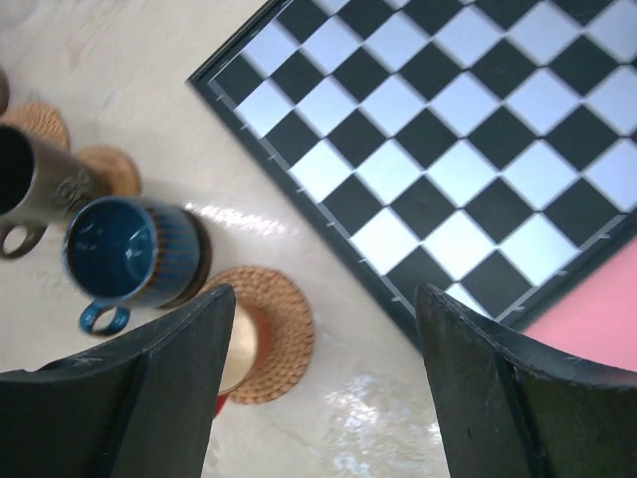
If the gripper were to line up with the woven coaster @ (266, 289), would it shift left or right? left
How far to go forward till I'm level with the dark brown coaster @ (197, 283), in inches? Roughly 4 inches.
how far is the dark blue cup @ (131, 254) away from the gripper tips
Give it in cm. Close to 24 centimetres.
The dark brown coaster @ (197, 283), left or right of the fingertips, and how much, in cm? 10 centimetres left, more or less.
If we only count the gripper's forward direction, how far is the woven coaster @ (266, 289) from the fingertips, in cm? Looks like 9 centimetres.
